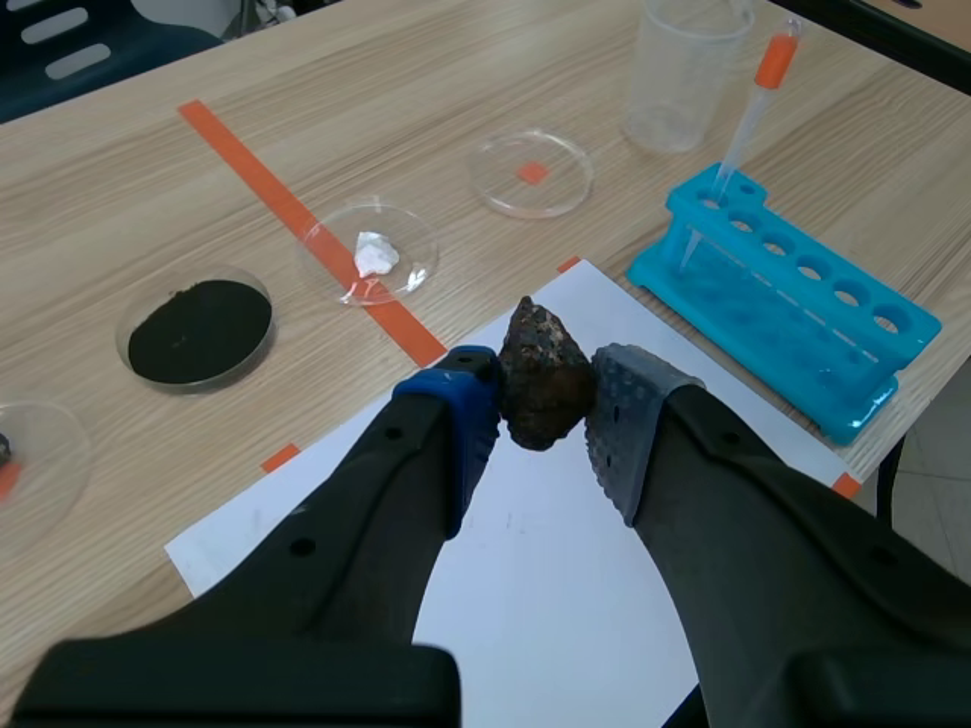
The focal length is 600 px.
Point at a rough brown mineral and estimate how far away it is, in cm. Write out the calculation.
Pixel: (548, 375)
Endpoints: (504, 374), (592, 372)
Size in pixels = sqrt((592 - 504)^2 + (374 - 372)^2) = 88 px
True size: about 2.1 cm
Distance from the camera = focal length * true size / size in pixels = 600 * 2.1 / 88 = 14.3 cm
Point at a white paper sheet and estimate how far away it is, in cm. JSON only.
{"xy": [548, 602], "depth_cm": 27.4}
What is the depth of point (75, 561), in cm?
27.3
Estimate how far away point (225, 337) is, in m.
0.338
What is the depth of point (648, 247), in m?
0.381
